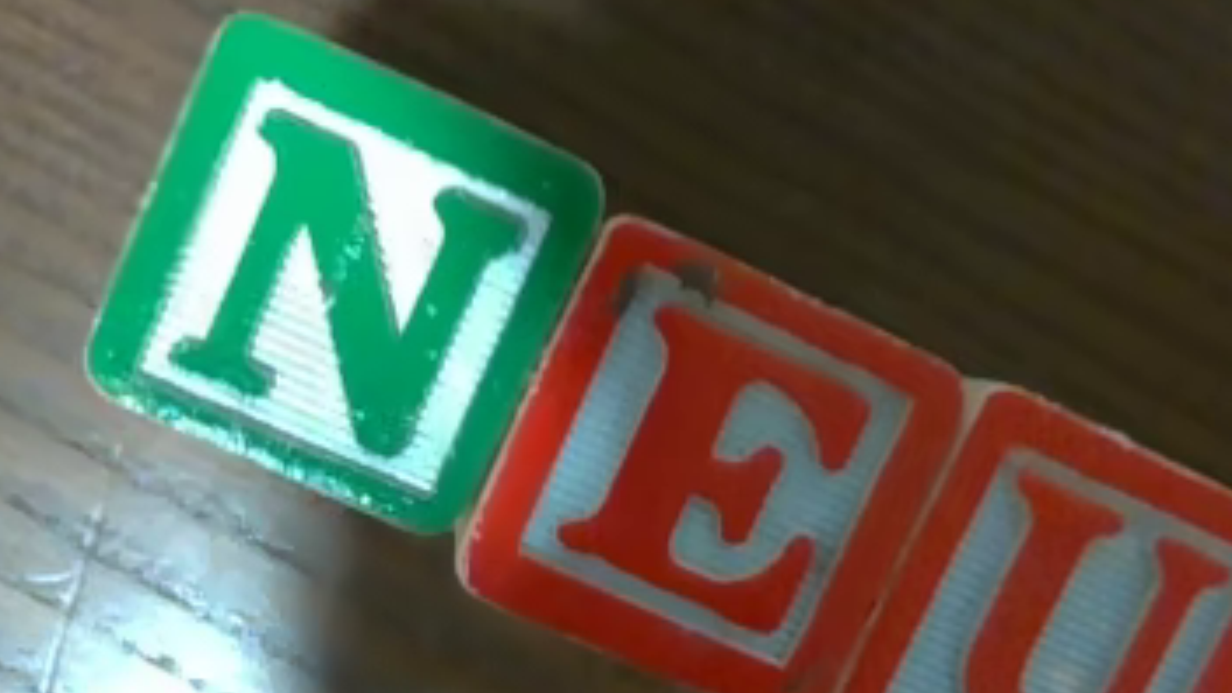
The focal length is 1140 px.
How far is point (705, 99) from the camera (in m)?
0.11
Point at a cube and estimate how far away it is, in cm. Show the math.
Location: (358, 243)
Edges: (151, 191), (533, 358)
Size in pixels = sqrt((533 - 151)^2 + (358 - 191)^2) = 417 px
True size ≈ 2.9 cm
Distance = focal length * true size / size in pixels = 1140 * 2.9 / 417 = 7.9 cm
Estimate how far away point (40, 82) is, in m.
0.10
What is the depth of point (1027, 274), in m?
0.11
